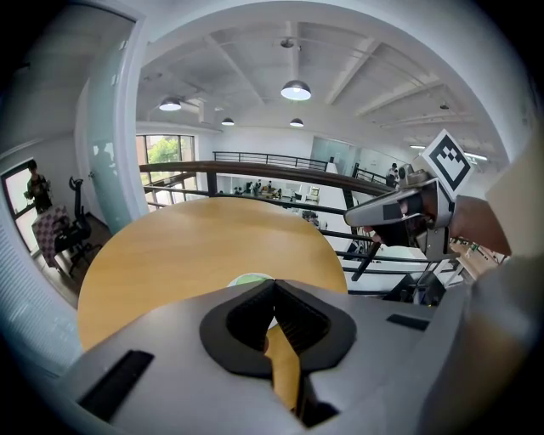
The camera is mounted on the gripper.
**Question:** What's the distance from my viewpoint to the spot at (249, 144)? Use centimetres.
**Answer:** About 593.0 cm from the camera.

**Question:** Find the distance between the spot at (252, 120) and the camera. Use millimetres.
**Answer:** Approximately 5195 mm.

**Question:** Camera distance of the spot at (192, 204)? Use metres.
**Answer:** Maybe 0.719 m.

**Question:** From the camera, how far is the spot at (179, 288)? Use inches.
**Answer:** 10.7 in.

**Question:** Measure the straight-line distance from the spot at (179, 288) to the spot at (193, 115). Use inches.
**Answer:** About 252.7 in apart.

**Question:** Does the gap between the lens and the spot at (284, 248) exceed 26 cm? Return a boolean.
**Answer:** true

